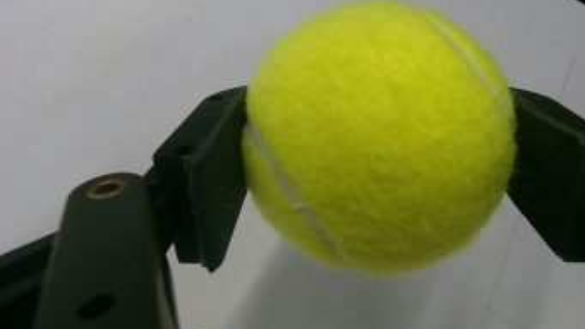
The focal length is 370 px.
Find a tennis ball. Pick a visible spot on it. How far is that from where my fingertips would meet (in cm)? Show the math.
Where the fingertips would meet: at (366, 129), depth: about 10.8 cm
Tennis ball: at (378, 137), depth: about 8.2 cm
Forward = object depth - fingertip depth = 8.2 - 10.8 = -2.6 cm
Right of the fingertips: about 0.2 cm
Down from the fingertips: about 0.3 cm
Distance = sqrt(forward^2 + right^2 + down^2) = sqrt((-2.6)^2 + 0.2^2 + 0.3^2) = 2.6 cm
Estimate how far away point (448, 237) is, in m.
0.088
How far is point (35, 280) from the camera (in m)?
0.067
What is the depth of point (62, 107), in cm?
17.5
